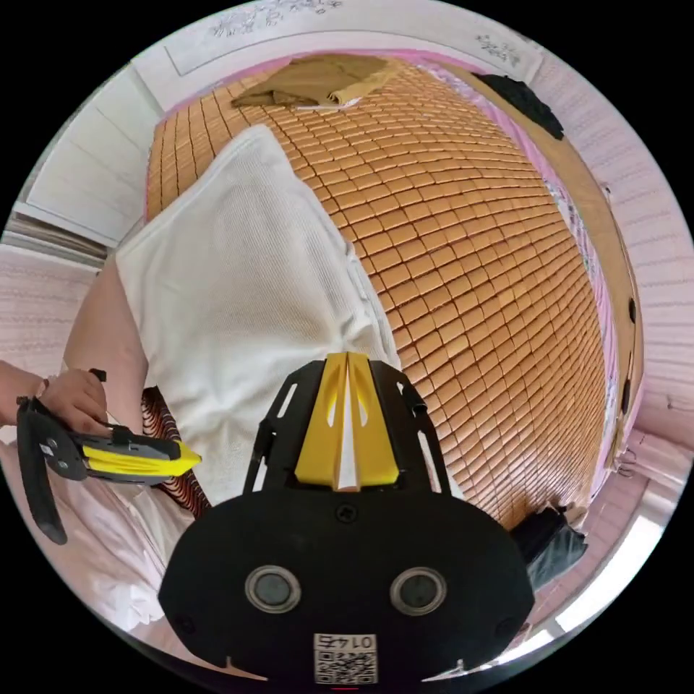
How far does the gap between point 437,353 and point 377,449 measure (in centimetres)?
21.7

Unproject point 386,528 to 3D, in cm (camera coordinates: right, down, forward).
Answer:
(0.9, 4.4, 4.0)

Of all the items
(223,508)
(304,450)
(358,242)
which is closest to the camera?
(223,508)

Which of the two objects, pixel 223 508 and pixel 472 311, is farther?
pixel 472 311

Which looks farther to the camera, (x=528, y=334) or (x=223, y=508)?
(x=528, y=334)

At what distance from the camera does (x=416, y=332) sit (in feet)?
0.816

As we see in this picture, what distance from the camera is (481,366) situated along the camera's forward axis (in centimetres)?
26.3

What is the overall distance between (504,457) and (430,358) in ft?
0.814

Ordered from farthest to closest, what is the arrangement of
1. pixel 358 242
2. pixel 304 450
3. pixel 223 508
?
pixel 358 242 > pixel 304 450 > pixel 223 508

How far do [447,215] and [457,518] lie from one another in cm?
34.2

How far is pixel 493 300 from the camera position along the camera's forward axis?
0.256 m

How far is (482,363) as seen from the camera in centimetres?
26.3

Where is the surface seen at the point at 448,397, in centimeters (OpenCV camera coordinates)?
(13.8, 6.0, 26.0)

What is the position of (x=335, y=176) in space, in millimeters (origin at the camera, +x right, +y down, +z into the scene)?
(-19, -252, 222)

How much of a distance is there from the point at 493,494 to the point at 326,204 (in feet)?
1.808

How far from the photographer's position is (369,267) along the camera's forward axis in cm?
23.6

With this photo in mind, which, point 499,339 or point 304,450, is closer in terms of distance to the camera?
point 304,450

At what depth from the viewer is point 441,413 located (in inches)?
10.21

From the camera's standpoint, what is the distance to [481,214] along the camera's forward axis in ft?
0.795

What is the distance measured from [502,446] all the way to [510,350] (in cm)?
16.4

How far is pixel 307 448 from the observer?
0.222ft

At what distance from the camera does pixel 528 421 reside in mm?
273

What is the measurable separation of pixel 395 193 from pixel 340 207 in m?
0.085
